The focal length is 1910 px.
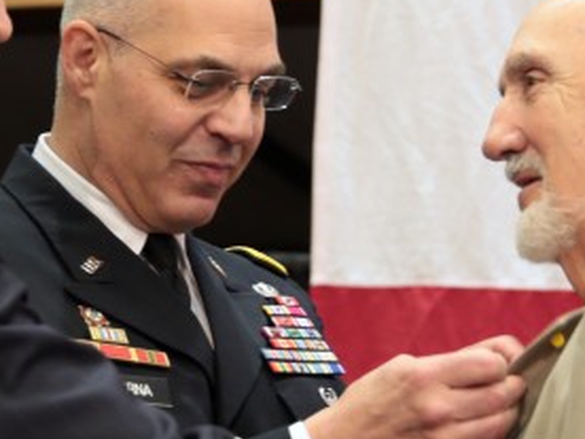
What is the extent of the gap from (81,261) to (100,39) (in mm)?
346

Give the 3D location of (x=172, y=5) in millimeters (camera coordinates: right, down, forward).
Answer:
(-157, -281, 2511)

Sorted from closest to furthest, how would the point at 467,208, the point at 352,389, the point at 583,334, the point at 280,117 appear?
the point at 583,334
the point at 352,389
the point at 467,208
the point at 280,117

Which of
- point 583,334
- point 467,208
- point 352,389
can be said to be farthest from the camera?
point 467,208

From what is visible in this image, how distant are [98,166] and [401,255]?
3.90ft

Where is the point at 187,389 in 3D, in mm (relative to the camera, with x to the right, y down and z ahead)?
(-129, 208, 2337)

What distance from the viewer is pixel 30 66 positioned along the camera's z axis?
5.55 metres

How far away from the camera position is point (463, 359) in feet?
6.90

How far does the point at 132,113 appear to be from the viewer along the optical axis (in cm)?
249

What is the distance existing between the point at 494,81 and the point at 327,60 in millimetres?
327

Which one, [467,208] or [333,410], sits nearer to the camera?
[333,410]

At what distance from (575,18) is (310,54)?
3003mm

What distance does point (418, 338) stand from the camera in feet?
11.7

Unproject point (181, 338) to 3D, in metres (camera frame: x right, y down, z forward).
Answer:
(-0.14, 0.15, 2.35)

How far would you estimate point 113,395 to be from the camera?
5.57 feet

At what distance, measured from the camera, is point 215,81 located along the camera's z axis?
2.50 meters

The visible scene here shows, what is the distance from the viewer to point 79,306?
2314 millimetres

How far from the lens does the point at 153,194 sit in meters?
2.45

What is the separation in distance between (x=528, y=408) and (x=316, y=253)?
1511mm

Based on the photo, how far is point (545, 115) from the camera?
2.19 metres

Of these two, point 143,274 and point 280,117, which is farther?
point 280,117

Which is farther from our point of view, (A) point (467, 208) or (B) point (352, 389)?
(A) point (467, 208)

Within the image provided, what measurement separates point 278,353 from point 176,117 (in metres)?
0.34
